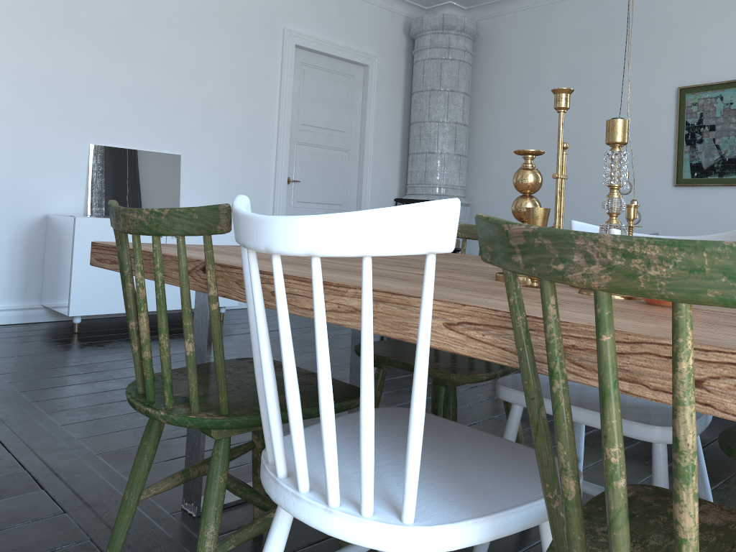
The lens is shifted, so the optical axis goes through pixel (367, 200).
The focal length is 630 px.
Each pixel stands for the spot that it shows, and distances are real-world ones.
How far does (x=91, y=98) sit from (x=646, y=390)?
458 centimetres

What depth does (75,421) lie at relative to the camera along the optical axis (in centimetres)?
237

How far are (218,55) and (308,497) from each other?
4770mm

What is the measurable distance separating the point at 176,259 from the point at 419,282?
0.55 metres

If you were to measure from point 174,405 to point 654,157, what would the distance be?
5001mm

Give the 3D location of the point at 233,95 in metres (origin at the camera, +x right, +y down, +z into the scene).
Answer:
(-1.13, -0.87, 5.29)

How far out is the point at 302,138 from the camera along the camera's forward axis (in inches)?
231

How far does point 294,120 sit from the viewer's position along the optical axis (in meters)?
5.80

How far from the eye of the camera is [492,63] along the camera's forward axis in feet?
21.5

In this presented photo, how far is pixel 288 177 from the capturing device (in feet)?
18.9

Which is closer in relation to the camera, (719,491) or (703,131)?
(719,491)

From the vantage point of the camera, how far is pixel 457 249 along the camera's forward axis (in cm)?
460

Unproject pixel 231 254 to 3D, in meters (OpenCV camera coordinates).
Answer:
(-0.32, 0.13, 1.49)

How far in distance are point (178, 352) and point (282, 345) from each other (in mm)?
3008

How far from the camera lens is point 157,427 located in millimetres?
1346

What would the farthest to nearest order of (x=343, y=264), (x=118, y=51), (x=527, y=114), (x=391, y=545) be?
(x=527, y=114) → (x=118, y=51) → (x=343, y=264) → (x=391, y=545)

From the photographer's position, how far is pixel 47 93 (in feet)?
14.1

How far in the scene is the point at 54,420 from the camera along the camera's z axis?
2369 millimetres

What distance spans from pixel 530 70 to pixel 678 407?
238 inches

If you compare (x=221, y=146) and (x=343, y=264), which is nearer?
(x=343, y=264)

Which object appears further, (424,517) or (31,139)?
(31,139)

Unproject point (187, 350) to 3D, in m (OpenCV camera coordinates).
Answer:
(-0.32, 0.27, 1.14)

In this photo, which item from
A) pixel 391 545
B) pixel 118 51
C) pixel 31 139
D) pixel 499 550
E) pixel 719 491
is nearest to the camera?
pixel 391 545
